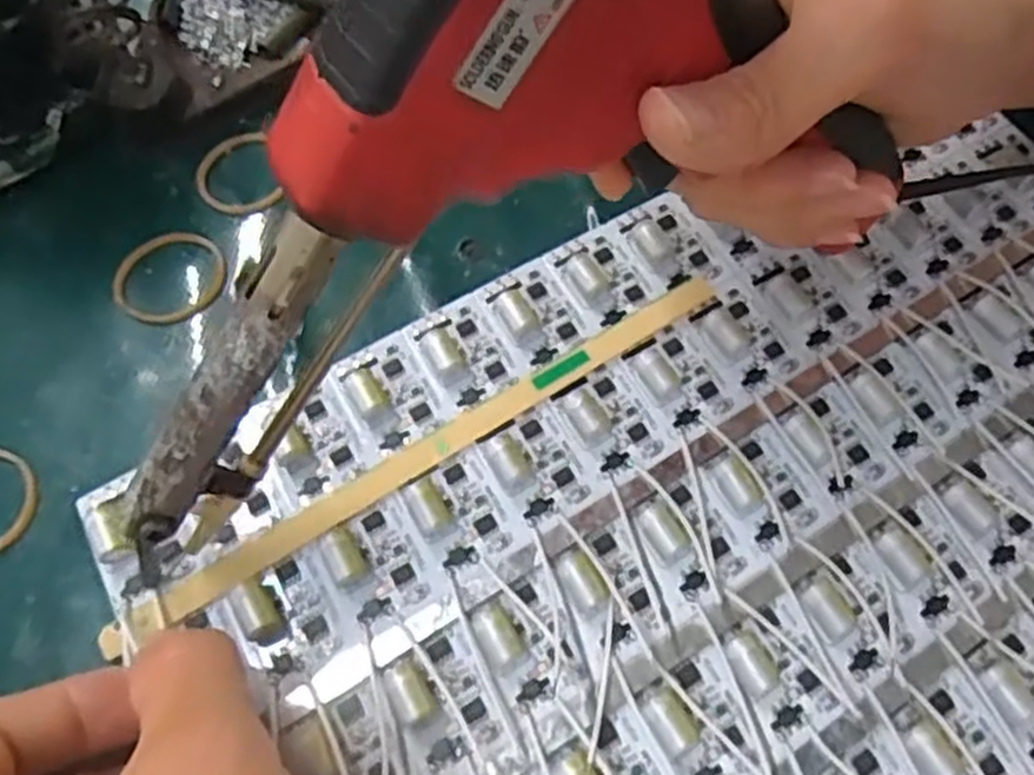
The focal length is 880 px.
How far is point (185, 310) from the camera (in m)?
0.250
